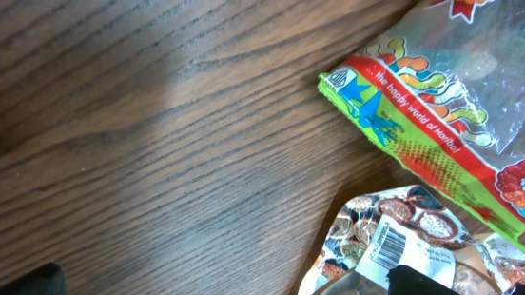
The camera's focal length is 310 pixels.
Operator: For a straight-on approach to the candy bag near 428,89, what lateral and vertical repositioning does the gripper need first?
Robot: 90 millimeters right, then 46 millimeters up
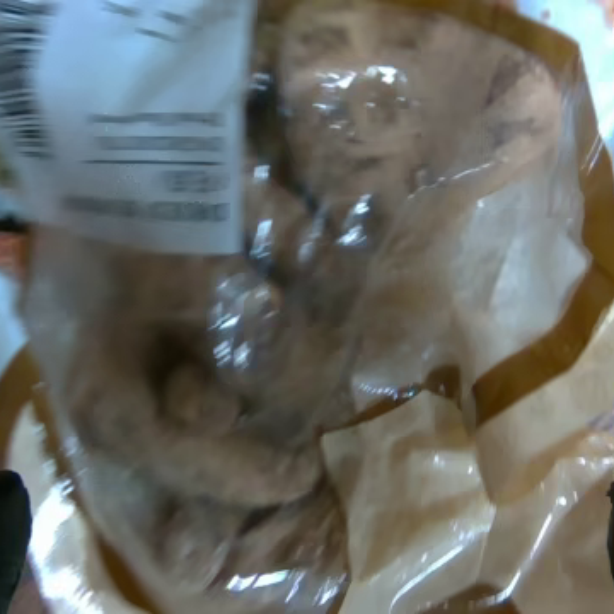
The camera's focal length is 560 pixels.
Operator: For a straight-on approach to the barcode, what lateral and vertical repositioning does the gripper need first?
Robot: 43 millimeters left, then 71 millimeters up
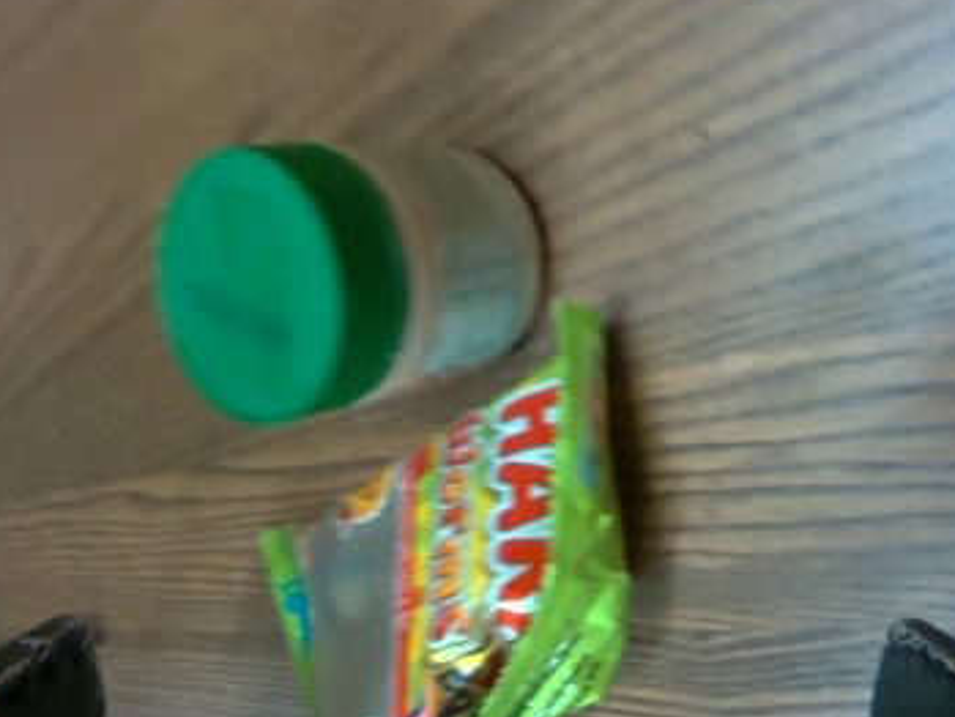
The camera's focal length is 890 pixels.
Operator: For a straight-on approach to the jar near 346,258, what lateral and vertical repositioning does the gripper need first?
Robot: 30 millimeters left, then 8 millimeters up
